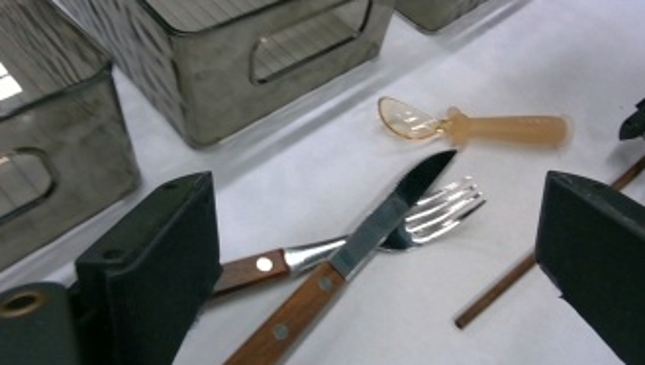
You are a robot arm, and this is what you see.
Work out how far the knife located at <342, 269> is from the camera's viewpoint. I need it in cm. Digits only.
=> 19.5
Tell me the distance between the camera and pixel <389, 138>. I need it in cm. Digits only.
=> 25.2
Along the viewing direction, how far away is pixel <242, 281>? I need it in cm. Digits only.
=> 18.4
